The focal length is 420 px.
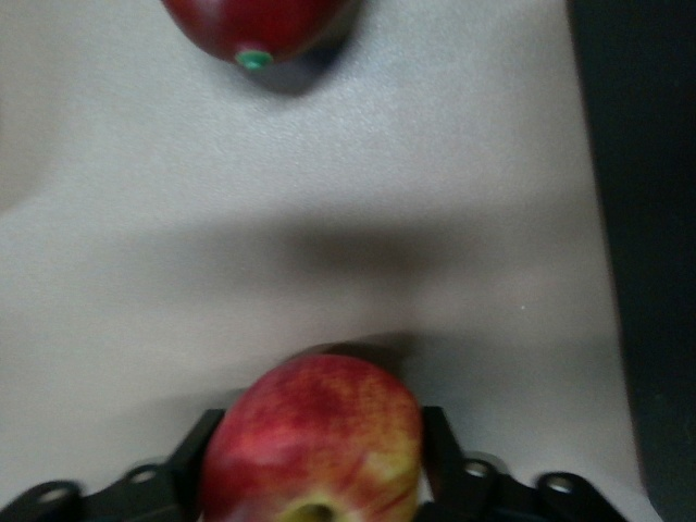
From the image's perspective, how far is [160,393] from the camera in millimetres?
167

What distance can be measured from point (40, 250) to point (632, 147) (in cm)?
20.4

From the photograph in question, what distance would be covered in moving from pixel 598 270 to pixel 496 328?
0.044m

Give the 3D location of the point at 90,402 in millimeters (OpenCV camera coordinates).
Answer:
(-105, 55, 168)

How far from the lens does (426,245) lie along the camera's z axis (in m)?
0.153

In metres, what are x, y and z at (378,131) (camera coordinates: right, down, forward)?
(0.009, -0.046, 0.143)

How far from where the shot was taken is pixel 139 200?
5.85 inches

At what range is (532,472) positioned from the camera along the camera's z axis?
7.01 inches

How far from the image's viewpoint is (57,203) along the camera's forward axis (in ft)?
0.488

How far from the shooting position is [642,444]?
0.561ft

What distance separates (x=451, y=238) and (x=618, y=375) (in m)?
0.090

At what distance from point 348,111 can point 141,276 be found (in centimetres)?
9.6

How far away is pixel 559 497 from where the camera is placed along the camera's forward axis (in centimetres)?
9.7

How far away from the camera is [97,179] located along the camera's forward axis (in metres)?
0.147

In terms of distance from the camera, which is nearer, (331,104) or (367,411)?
(367,411)

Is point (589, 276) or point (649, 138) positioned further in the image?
point (589, 276)
